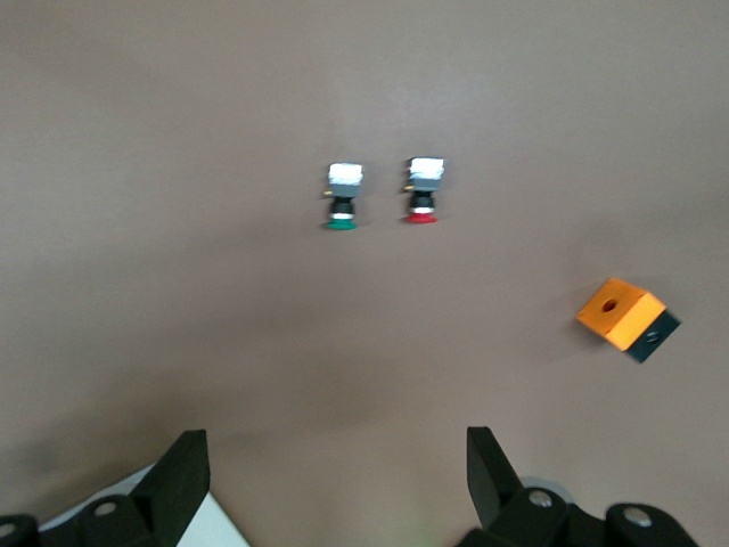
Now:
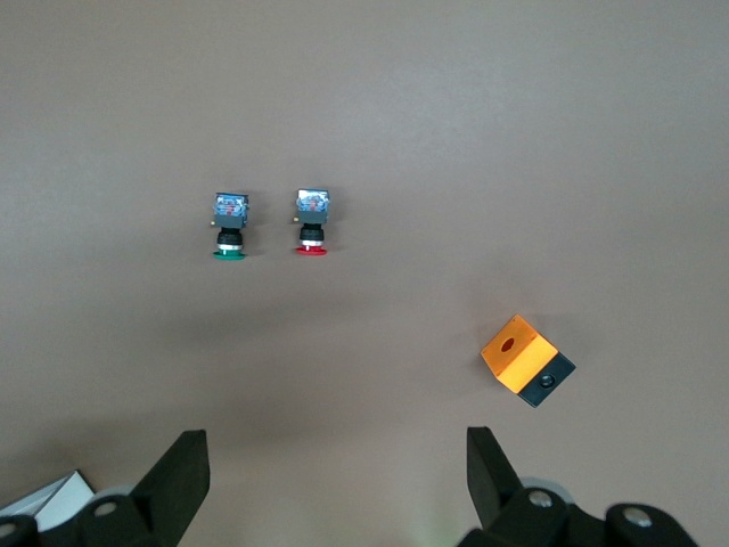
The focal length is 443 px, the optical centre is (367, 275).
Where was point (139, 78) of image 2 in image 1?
[257, 52]
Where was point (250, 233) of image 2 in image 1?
[360, 203]
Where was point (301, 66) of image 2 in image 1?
[414, 39]
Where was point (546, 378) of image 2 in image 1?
[652, 335]
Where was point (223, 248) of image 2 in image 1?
[337, 218]
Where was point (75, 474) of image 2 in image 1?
hidden
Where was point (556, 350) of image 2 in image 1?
[664, 306]
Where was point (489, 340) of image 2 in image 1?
[584, 303]
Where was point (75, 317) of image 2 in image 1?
[183, 293]
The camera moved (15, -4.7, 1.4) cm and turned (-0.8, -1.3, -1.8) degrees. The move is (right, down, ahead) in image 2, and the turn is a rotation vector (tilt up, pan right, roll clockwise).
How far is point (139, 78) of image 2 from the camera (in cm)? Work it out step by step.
Same point in image 1: (257, 52)
Lens distortion: small
With the camera's turn undone = (257, 52) rotated by (0.8, 1.3, 1.8) degrees = (274, 42)
Parallax in x = 274 - 139 = 135 px
Pixels from centre = 274 - 367 = -93 px
Depth = (focal length · move right - pixels from centre · move ahead) / parallax = (443 · 15 - (-93) · 1.4) / 135 = (6645 - (-130.2)) / 135 = 6775.2 / 135 = 50.2 cm
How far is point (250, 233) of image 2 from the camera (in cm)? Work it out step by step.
Same point in image 1: (360, 203)
Lens distortion: small
With the camera's turn undone = (360, 203) rotated by (0.8, 1.3, 1.8) degrees = (372, 197)
Parallax in x = 372 - 250 = 122 px
Pixels from centre = 372 - 367 = 5 px
Depth = (focal length · move right - pixels from centre · move ahead) / parallax = (443 · 15 - 5 · 1.4) / 122 = (6645 - 7) / 122 = 6638 / 122 = 54.4 cm
